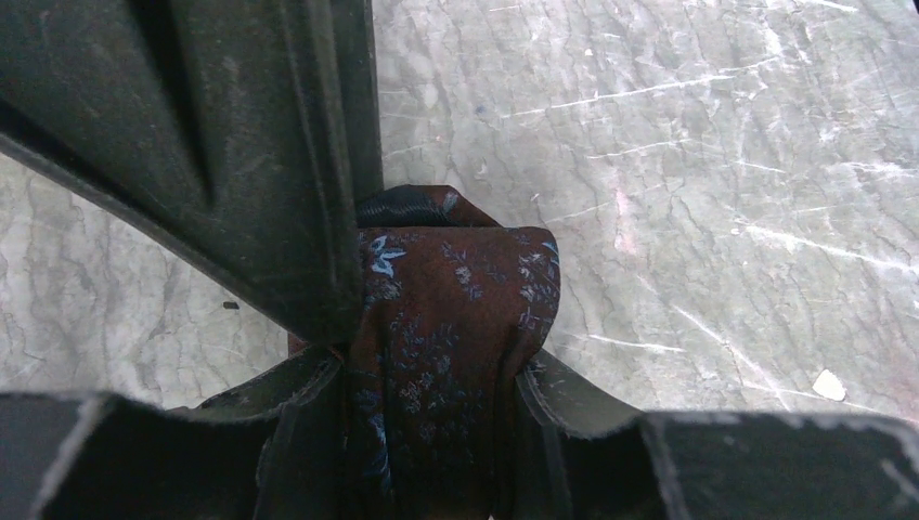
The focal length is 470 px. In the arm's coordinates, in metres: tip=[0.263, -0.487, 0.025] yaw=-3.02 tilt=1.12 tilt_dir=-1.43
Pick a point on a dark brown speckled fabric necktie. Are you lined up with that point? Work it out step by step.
Dark brown speckled fabric necktie: at (461, 273)
Spot straight below the gripper: (439, 317)
Gap right in the picture: about 0.009 m
Gap up in the picture: about 0.005 m
Picture right, in the arm's axes = (cos(yaw), sin(yaw)) = (cos(-3.02), sin(-3.02)) = (-0.993, -0.121)
Picture up, in the arm's axes = (-sin(yaw), cos(yaw)) = (0.121, -0.993)
Move = gap right * picture right + gap up * picture up = 0.009 * (-0.993, -0.121) + 0.005 * (0.121, -0.993) = (-0.008, -0.006) m
Goal = tip + move = (0.263, -0.487) + (-0.008, -0.006) = (0.255, -0.493) m
Distance to move = sqrt((-0.008)^2 + (-0.006)^2) = 0.010 m
Lined up (within 0.02 m)? 0.010 < 0.02, so yes
